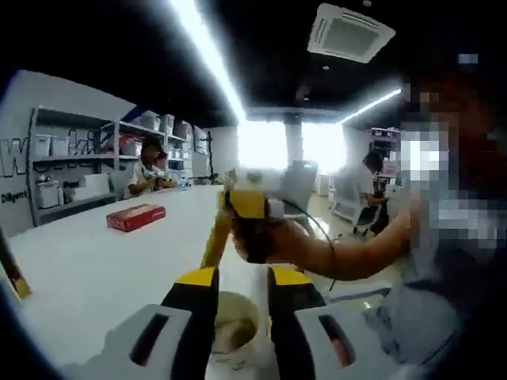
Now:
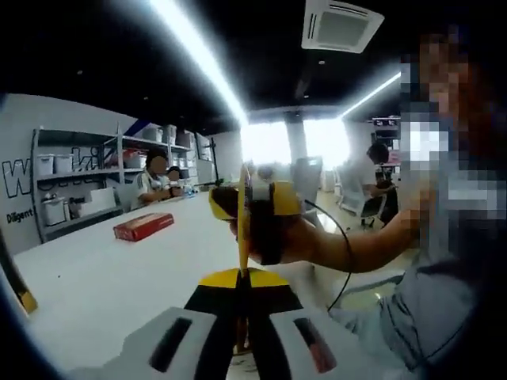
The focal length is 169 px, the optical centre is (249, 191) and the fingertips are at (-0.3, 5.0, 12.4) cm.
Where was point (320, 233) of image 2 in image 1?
[308, 238]
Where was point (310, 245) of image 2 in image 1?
[296, 248]
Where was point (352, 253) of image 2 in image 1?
[336, 261]
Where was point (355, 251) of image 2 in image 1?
[339, 259]
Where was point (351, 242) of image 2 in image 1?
[336, 250]
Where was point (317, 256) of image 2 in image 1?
[302, 260]
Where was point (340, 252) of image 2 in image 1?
[324, 258]
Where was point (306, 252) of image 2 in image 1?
[292, 255]
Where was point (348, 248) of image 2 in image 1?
[333, 256]
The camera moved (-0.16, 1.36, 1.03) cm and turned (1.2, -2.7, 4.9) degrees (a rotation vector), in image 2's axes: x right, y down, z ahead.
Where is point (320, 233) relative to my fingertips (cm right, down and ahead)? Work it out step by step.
In image 1: (308, 238)
Lens distortion: small
With the camera's turn undone = (308, 238) rotated by (-1.2, 2.7, -4.9) degrees = (322, 237)
Shift in y = 237 - 233 = 4 px, too small to triangulate
Depth by eye ~ 26.3 cm
Right of the camera ~ 12.1 cm
Down from the camera ~ 7.0 cm
Offset = (right, down, depth) - fingertips = (12.1, 7.0, 26.3) - (-0.3, 5.0, 12.4) = (12.4, 2.0, 13.9) cm
Would the fingertips close on that exact spot? no
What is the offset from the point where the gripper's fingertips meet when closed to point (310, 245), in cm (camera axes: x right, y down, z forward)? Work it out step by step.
In image 1: (296, 248)
Lens distortion: small
With the camera's turn undone = (296, 248) rotated by (-1.2, 2.7, -4.9) degrees = (310, 248)
Shift in y = 248 - 245 = 3 px, too small to triangulate
Depth by eye ~ 25.1 cm
Right of the camera ~ 9.8 cm
Down from the camera ~ 8.6 cm
Offset = (right, down, depth) - fingertips = (9.8, 8.6, 25.1) - (-0.3, 5.0, 12.4) = (10.1, 3.6, 12.7) cm
Would the fingertips close on that exact spot? no
